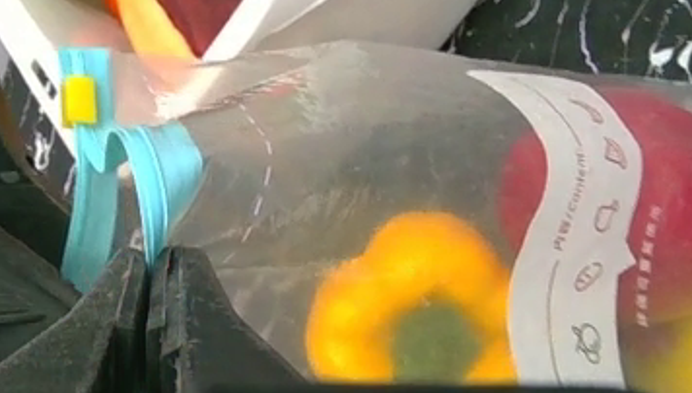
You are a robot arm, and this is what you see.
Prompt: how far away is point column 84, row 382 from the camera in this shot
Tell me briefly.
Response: From the lens, point column 84, row 382 is about 8.4 cm away.

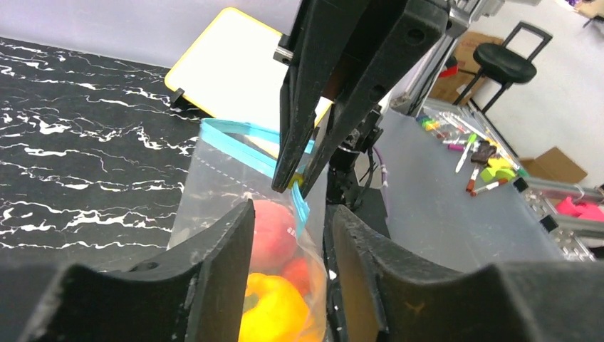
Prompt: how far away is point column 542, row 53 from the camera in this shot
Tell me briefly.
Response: From the lens, point column 542, row 53 is about 224.6 cm away.

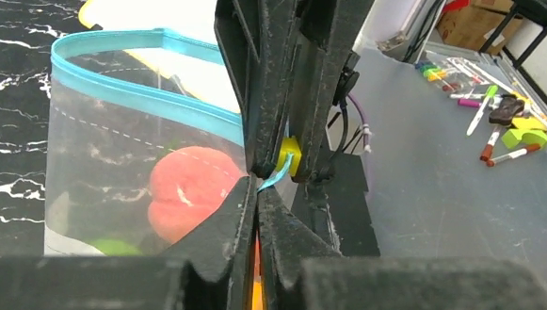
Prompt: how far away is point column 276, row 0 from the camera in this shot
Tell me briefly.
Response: From the lens, point column 276, row 0 is about 12.5 cm away.

